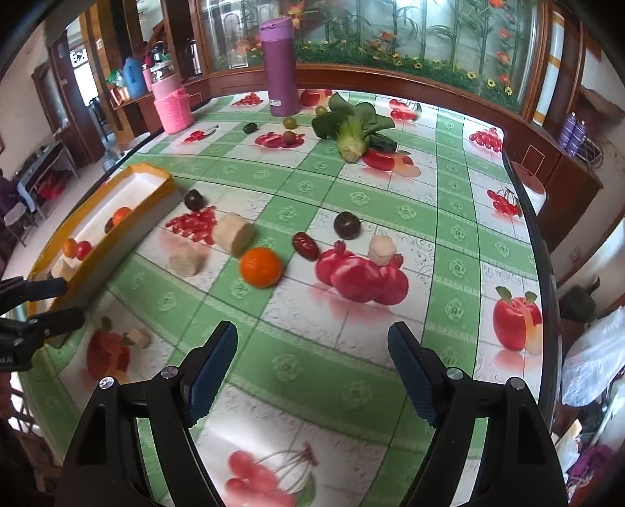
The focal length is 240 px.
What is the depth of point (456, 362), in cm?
16.2
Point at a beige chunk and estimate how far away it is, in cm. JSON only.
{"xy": [233, 233], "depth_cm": 21.0}
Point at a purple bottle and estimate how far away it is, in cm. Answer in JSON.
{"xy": [274, 55], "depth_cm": 32.4}
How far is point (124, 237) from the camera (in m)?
0.23
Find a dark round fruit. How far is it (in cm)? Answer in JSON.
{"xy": [346, 222], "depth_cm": 22.8}
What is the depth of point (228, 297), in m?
0.21
